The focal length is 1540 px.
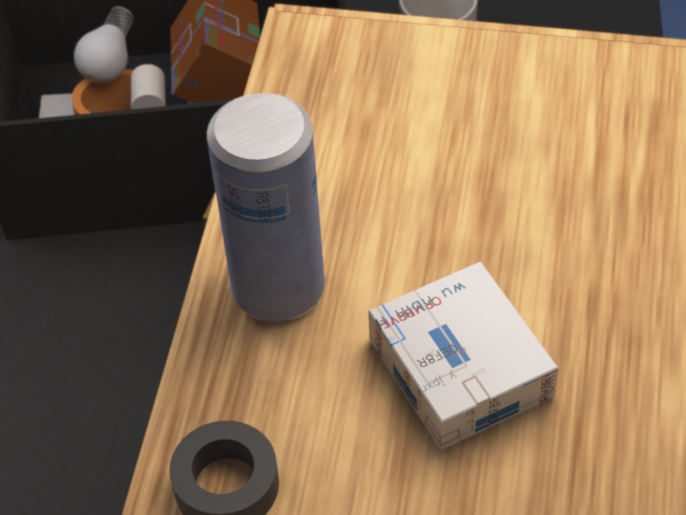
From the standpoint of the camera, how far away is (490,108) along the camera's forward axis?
0.955 metres

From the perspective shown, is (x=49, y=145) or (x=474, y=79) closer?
(x=474, y=79)

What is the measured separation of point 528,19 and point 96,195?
21.88 inches

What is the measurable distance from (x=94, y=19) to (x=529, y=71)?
2.817 feet

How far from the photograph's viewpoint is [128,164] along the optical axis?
1.539 m

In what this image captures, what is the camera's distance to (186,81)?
1548mm

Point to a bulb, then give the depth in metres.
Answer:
(105, 48), 1.579 metres

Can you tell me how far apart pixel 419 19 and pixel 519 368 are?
0.980 ft

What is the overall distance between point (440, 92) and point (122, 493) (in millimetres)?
614

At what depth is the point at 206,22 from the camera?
5.077ft

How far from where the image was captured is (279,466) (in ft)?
2.633

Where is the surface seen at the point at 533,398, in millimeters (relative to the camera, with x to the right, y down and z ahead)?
(100, 74, 811)

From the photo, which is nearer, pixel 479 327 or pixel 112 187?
pixel 479 327

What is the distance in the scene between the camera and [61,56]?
1761mm

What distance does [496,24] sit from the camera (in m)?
1.001

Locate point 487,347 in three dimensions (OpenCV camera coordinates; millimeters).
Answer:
(76, 47, 809)

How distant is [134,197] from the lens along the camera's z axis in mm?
1577

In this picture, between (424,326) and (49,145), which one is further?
(49,145)
